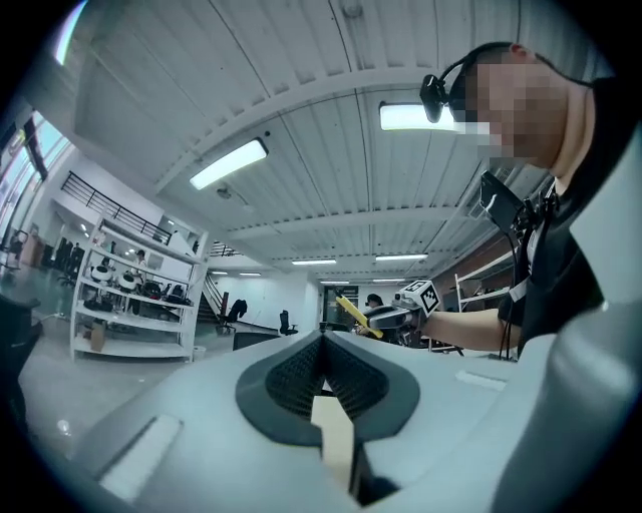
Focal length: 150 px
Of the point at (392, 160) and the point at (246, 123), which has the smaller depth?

The point at (246, 123)

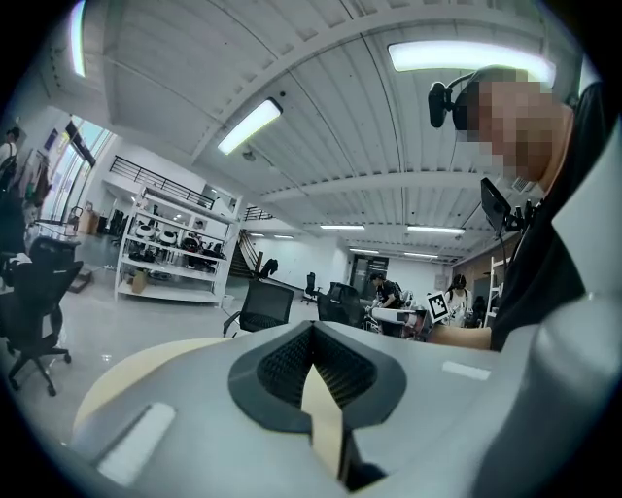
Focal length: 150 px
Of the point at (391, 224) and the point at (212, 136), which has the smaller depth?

The point at (212, 136)

